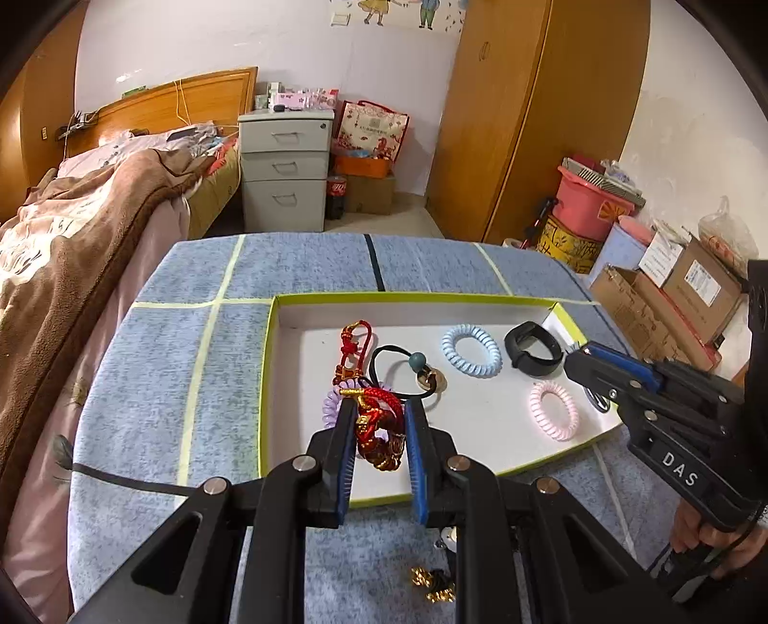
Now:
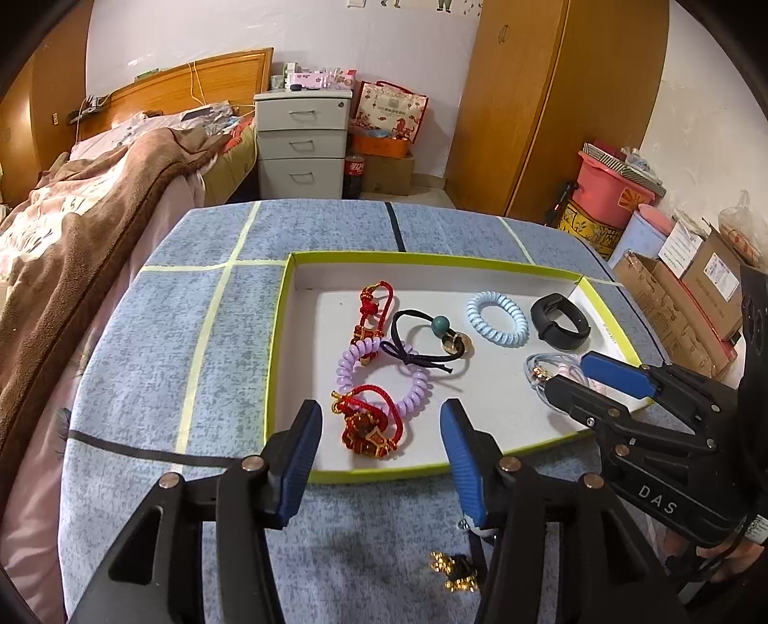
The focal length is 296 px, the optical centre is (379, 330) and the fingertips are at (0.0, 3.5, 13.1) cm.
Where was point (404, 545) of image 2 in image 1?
[387, 562]
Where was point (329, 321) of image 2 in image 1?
[312, 360]
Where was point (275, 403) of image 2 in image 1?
[267, 438]
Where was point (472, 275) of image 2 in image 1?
[447, 309]
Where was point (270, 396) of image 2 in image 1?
[262, 432]
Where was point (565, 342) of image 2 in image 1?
[537, 370]
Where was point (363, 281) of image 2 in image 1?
[343, 319]
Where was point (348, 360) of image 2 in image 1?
[332, 399]
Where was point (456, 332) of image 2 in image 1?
[431, 369]
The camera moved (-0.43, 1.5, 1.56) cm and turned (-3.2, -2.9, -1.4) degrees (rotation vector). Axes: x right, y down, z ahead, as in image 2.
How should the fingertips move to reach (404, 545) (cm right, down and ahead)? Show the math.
Match in image 1: (387, 562)
Lens distortion: too large to triangulate
Estimated depth: about 11.7 cm
Right of the camera: about 1.2 cm
Down from the camera: about 10.6 cm
From the fingertips = (right, down, depth) - fingertips = (1.2, 10.6, 11.7) - (0.0, 3.5, 13.1) = (1.2, 7.1, -1.4) cm
Between the fingers? no
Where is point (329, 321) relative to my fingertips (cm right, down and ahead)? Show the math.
Match in image 1: (312, 360)
Lens distortion: small
Without the rotation = (312, 360) rotated by (3.2, 2.9, 1.4) degrees = (327, 342)
Parallax in y = 342 - 321 = 21 px
Pixels from centre = 342 - 330 = 12 px
Depth = (focal length * move down - pixels from centre * move ahead) / parallax = (296 * 1.5 - 12 * 1.56) / 21 = (444 - 18.72) / 21 = 425.28 / 21 = 20.3 cm
Right of the camera = (x - centre x) * depth / focal length = (329 - 379) * 20.3 / 296 = -3.4 cm
Down from the camera = (y - centre y) * depth / focal length = (321 - 330) * 20.3 / 296 = -0.6 cm
From the fingertips = (right, down, depth) - fingertips = (-3.4, -0.6, 20.3) - (0.0, 3.5, 13.1) = (-3.4, -4.1, 7.2) cm
Between the fingers? no
